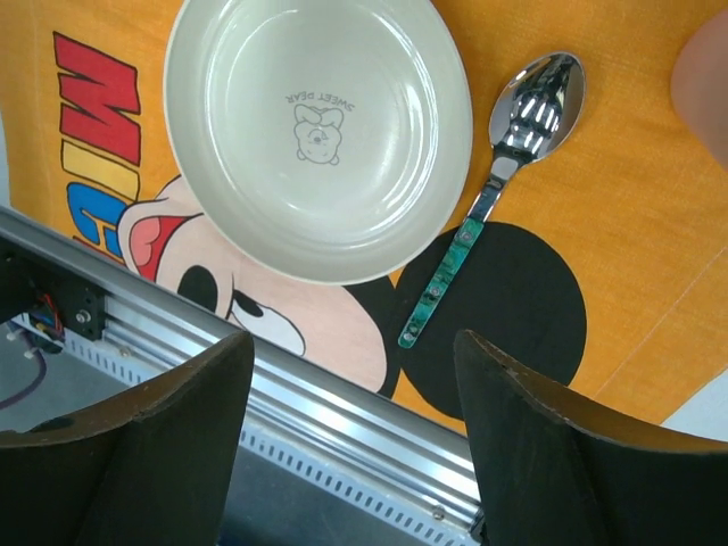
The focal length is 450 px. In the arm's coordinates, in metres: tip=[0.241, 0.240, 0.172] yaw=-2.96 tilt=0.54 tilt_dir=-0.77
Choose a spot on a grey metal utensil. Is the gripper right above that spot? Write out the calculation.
Grey metal utensil: pixel (537, 110)
Spot straight below the gripper: (430, 220)
Gap right in the picture ≈ 0.049 m
Gap up in the picture ≈ 0.064 m
Picture right, in the arm's axes = (cos(yaw), sin(yaw)) = (cos(-2.96), sin(-2.96)) = (-0.984, -0.181)
Picture up, in the arm's axes = (-sin(yaw), cos(yaw)) = (0.181, -0.984)
Move = gap right · picture right + gap up · picture up = 0.049 · (-0.984, -0.181) + 0.064 · (0.181, -0.984) = (-0.037, -0.072) m
New position = tip + move = (0.241, 0.240) + (-0.037, -0.072) = (0.204, 0.168) m
Length of the move = √((-0.037)² + (-0.072)²) = 0.081 m
Lined up (within 0.02 m)? 0.081 ≥ 0.02, so no
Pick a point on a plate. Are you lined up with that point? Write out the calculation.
Plate: pixel (320, 114)
Spot straight below the gripper: (430, 220)
Gap right in the picture ≈ -0.077 m
Gap up in the picture ≈ 0.056 m
Picture right, in the arm's axes = (cos(yaw), sin(yaw)) = (cos(-2.96), sin(-2.96)) = (-0.984, -0.181)
Picture up, in the arm's axes = (-sin(yaw), cos(yaw)) = (0.181, -0.984)
Move = gap right · picture right + gap up · picture up = -0.077 · (-0.984, -0.181) + 0.056 · (0.181, -0.984) = (0.086, -0.041) m
New position = tip + move = (0.241, 0.240) + (0.086, -0.041) = (0.327, 0.199) m
Length of the move = √(0.086² + (-0.041)²) = 0.095 m
Lined up (within 0.02 m)? 0.095 ≥ 0.02, so no
